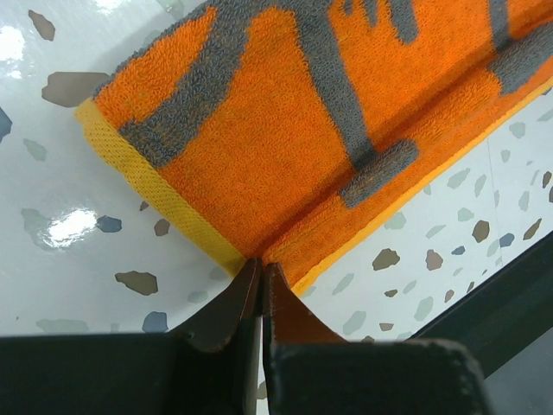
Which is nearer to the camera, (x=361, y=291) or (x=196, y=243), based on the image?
(x=196, y=243)

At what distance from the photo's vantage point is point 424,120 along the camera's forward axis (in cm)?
15.0

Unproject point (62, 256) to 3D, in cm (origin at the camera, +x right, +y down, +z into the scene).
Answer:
(-8.8, 1.8, 13.3)

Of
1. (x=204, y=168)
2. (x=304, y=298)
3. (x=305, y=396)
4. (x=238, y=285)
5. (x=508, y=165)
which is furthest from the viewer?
(x=508, y=165)

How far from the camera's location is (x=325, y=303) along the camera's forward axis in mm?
198

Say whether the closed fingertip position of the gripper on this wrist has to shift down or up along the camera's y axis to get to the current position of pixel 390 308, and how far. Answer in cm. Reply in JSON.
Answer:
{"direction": "down", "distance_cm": 4.0}

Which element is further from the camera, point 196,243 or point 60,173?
point 196,243

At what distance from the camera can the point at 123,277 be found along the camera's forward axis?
14.6 cm

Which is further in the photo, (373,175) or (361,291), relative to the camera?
(361,291)

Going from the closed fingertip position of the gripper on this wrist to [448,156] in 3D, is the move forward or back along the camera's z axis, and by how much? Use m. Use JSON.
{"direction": "forward", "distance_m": 0.019}

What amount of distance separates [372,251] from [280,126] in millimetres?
100

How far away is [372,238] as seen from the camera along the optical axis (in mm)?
192

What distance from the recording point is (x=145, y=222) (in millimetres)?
141

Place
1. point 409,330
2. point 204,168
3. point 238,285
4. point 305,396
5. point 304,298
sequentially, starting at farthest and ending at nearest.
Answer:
point 409,330
point 304,298
point 204,168
point 238,285
point 305,396

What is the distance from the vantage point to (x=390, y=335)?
0.234 m

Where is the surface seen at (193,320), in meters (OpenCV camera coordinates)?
(-0.022, 0.027, 0.082)

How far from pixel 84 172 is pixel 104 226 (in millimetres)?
23

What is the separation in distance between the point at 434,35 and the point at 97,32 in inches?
5.10

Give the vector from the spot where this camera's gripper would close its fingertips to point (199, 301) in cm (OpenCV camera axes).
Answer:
(-3.3, 2.0, 1.7)

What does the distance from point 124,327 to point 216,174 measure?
8.7 centimetres

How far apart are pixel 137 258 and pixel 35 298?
42 millimetres

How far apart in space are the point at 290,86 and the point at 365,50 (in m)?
0.034

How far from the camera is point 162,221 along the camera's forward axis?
5.64 inches

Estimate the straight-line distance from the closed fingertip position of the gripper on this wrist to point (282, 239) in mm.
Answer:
15

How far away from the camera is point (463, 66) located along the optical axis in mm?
152

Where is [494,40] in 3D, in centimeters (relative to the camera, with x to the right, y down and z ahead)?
(9.7, -7.8, 15.2)

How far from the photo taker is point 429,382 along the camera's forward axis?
0.031 metres
